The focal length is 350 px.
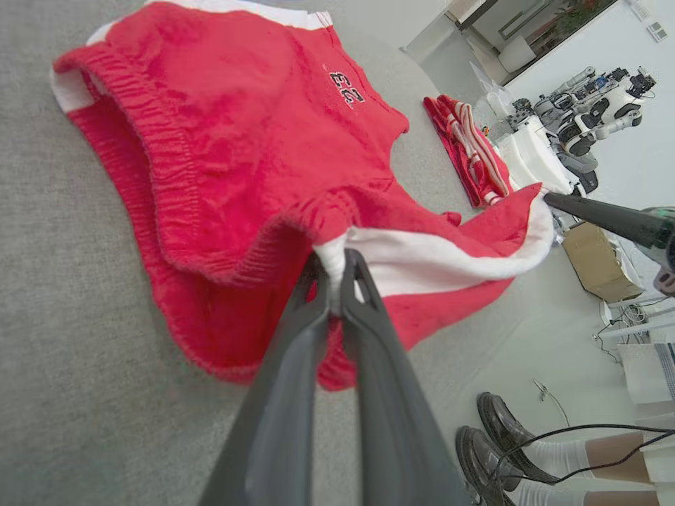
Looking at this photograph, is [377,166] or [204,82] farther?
[377,166]

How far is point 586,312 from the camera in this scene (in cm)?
204.4

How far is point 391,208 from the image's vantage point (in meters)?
0.14

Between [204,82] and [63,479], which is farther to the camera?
[204,82]

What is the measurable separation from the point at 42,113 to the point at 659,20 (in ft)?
13.98

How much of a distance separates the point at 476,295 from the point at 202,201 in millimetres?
138

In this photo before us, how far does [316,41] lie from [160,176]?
244 mm

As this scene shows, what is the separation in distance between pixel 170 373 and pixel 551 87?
4.25 metres

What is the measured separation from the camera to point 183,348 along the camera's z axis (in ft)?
0.44

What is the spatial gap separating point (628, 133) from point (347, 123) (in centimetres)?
376.5

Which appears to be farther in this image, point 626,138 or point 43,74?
point 626,138

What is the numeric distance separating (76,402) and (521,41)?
5.63 meters

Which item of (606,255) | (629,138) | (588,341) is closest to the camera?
(588,341)

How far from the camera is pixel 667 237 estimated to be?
25.4 cm

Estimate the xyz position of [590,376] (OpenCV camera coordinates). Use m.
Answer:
(1.212, 0.590, 1.659)

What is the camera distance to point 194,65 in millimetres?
176

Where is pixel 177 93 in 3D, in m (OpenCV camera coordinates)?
(-0.075, -0.075, 0.155)

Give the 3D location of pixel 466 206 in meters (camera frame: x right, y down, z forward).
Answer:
(0.159, -0.058, 0.426)

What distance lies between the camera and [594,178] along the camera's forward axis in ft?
9.93

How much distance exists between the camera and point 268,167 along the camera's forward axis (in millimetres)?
200

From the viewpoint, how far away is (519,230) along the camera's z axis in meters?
0.23

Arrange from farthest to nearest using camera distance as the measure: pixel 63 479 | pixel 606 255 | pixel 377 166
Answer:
1. pixel 606 255
2. pixel 377 166
3. pixel 63 479

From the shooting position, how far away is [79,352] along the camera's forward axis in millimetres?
115
